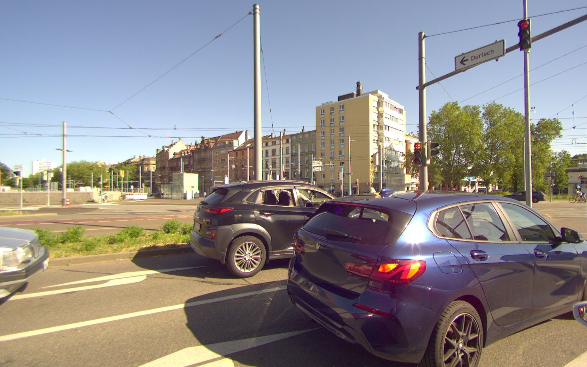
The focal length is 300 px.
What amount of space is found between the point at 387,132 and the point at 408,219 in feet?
247

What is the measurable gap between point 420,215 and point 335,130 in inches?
2917

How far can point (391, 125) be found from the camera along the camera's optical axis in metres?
75.2

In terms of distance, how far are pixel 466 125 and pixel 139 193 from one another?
62642 mm

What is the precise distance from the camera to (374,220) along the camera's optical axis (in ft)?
9.79

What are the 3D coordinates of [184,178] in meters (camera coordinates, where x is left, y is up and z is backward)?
(19.87, 1.21, -53.94)

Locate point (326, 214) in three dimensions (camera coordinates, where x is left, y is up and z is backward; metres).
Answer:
(-0.33, -0.29, -3.18)

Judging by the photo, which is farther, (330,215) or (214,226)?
(214,226)

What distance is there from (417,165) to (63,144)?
2924cm

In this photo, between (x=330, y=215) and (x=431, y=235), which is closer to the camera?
(x=330, y=215)

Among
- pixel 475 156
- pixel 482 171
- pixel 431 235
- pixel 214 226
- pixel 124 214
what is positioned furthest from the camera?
pixel 475 156

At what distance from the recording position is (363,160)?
6971cm

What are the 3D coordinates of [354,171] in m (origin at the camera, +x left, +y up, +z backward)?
(-13.97, 3.26, -71.24)

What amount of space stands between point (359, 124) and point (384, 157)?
31.6ft

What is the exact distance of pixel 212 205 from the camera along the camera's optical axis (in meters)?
4.86

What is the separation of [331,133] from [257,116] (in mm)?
68124

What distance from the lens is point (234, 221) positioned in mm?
4846

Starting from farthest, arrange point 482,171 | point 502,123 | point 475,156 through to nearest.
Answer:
point 502,123 > point 475,156 > point 482,171

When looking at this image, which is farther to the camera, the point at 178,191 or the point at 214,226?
the point at 178,191

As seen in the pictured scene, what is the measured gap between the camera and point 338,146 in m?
74.3

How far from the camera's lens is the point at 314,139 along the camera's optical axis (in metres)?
79.5

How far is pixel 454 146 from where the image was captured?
209 ft

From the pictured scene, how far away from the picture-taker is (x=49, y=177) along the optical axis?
2793cm
